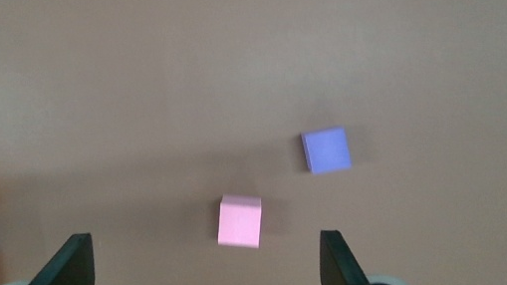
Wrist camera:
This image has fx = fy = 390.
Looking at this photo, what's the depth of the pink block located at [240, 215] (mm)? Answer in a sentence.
The camera sees the pink block located at [240, 215] at a depth of 591 mm.
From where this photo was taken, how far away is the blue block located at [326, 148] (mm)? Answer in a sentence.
Seen from the camera, the blue block located at [326, 148] lies at a depth of 579 mm.
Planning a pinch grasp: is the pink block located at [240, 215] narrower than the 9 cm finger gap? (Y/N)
Y
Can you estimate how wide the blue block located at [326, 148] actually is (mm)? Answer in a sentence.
The real width of the blue block located at [326, 148] is roughly 63 mm.
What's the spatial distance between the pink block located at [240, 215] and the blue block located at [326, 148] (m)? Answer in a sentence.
The pink block located at [240, 215] and the blue block located at [326, 148] are 0.166 m apart.
